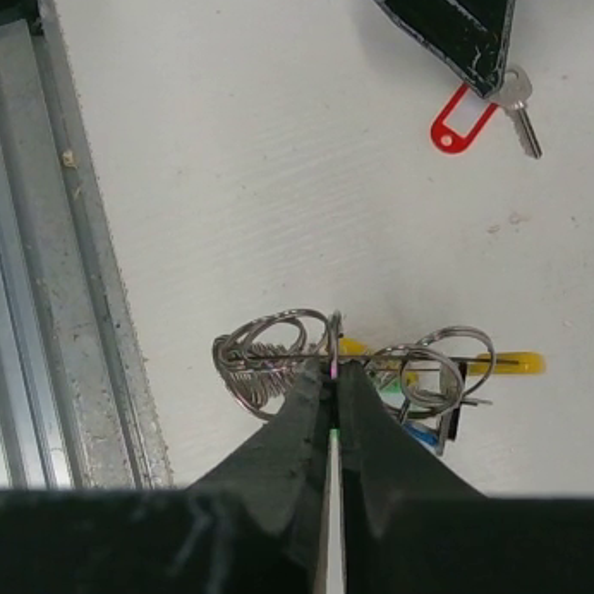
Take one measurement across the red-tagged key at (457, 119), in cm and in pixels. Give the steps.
Actual span ≈ 2.3 cm
Endpoints: (443, 109), (477, 135)
Span in the image = √((477 - 443)² + (135 - 109)²) = 43 px
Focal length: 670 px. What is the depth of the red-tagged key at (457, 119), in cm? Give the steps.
Distance from the camera = focal length × actual span / span in the image = 670 × 2.3 / 43 = 35.8 cm
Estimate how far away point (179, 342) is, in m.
0.34
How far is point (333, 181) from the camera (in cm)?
34.7
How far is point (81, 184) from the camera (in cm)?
35.8
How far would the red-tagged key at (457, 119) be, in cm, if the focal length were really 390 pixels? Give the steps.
Distance from the camera = focal length × actual span / span in the image = 390 × 2.3 / 43 = 20.9 cm
